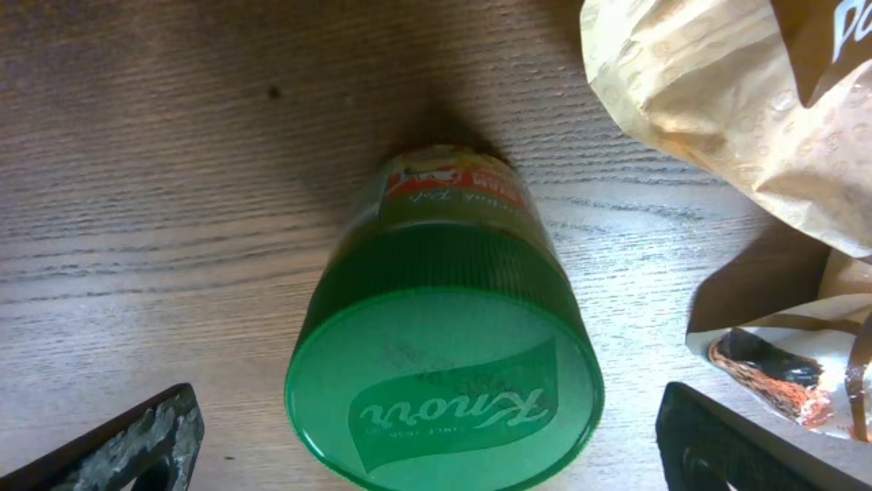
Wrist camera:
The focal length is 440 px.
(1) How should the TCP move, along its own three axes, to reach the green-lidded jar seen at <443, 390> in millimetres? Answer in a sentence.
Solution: You'd move 3 mm right, 7 mm up and 3 mm back.
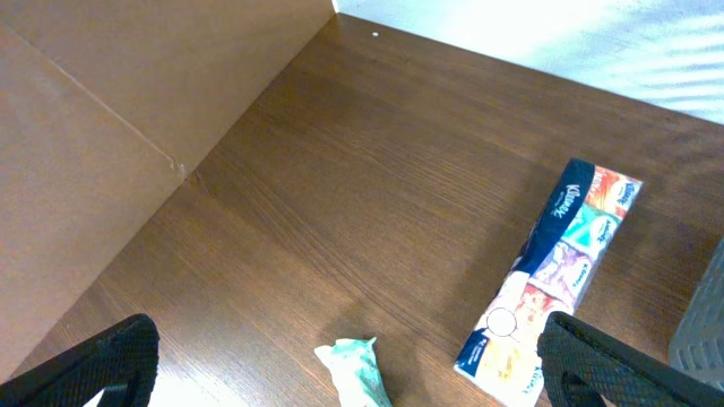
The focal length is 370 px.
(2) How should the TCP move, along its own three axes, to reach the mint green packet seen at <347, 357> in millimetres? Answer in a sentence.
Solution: You'd move 15 mm left, 235 mm down and 198 mm forward.
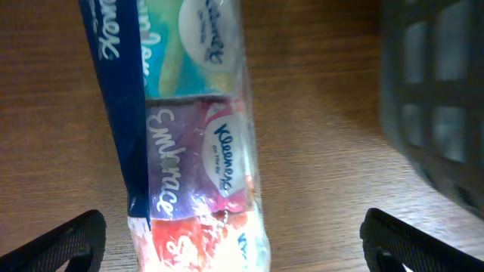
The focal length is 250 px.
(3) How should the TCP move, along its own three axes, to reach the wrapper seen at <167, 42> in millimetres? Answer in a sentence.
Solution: You'd move 30 mm left, 63 mm up and 37 mm forward.
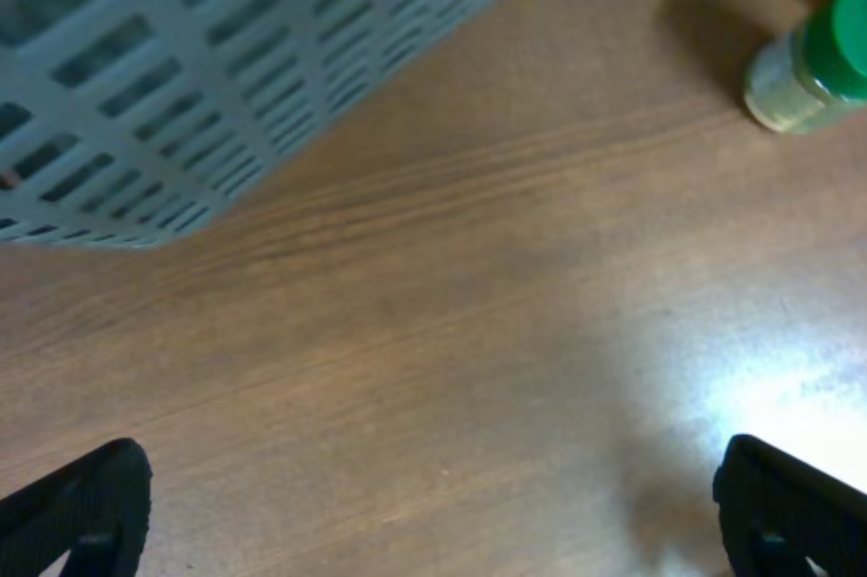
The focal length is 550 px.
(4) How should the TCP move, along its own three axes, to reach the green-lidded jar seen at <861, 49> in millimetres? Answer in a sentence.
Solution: You'd move 227 mm right, 54 mm up and 255 mm forward.
